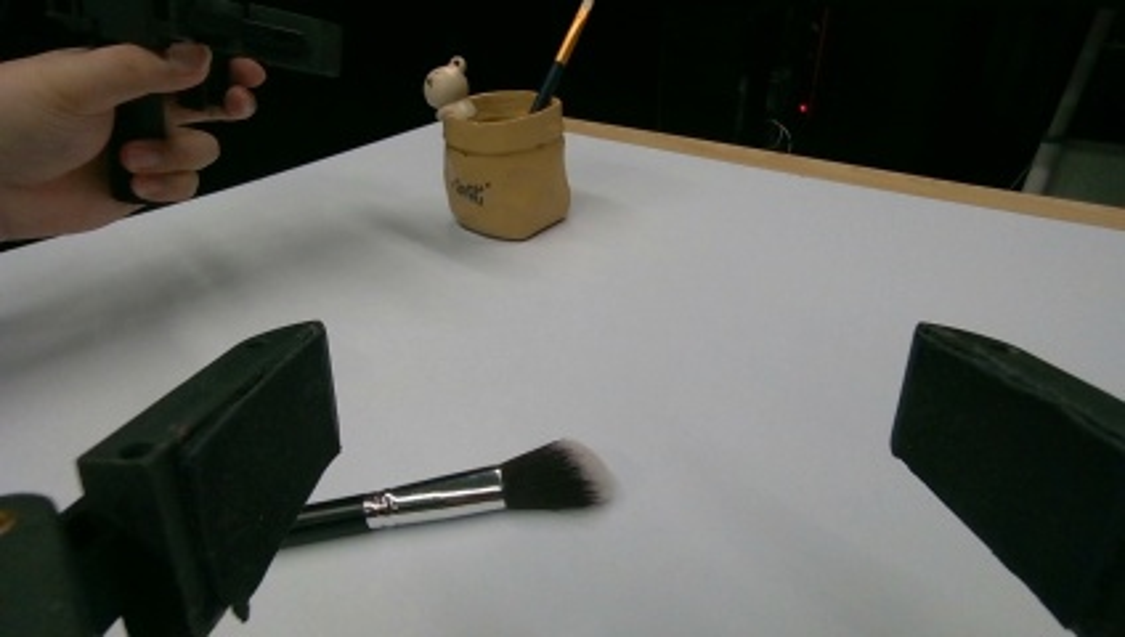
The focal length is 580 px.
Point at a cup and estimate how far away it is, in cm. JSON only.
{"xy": [505, 163], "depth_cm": 34.4}
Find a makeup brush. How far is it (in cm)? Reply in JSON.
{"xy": [553, 479], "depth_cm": 19.0}
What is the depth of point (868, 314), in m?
0.270
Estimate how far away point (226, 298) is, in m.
0.337
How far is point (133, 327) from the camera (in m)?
0.318
